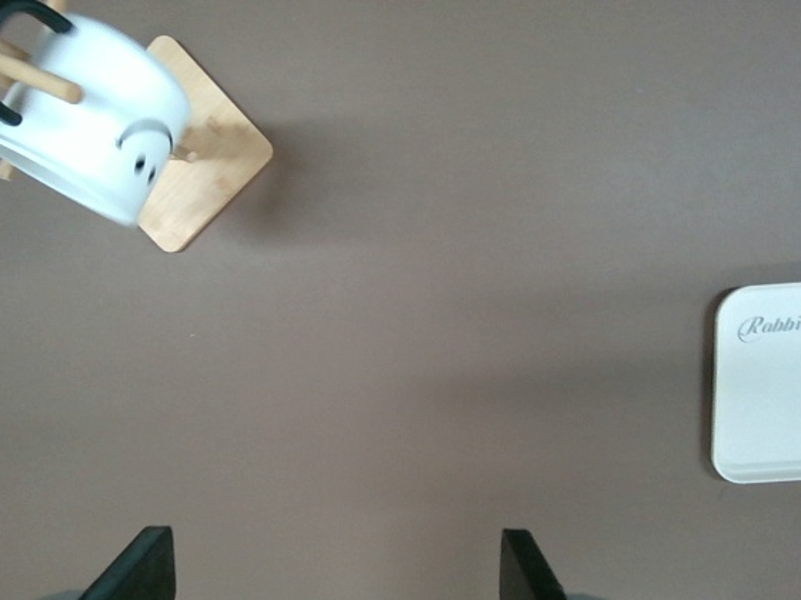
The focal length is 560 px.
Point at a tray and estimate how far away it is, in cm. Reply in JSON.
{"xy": [768, 386], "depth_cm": 60.1}
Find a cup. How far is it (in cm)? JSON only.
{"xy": [90, 135], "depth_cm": 29.7}
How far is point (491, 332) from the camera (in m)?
0.60
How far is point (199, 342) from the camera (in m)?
0.61
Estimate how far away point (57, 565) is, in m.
0.67
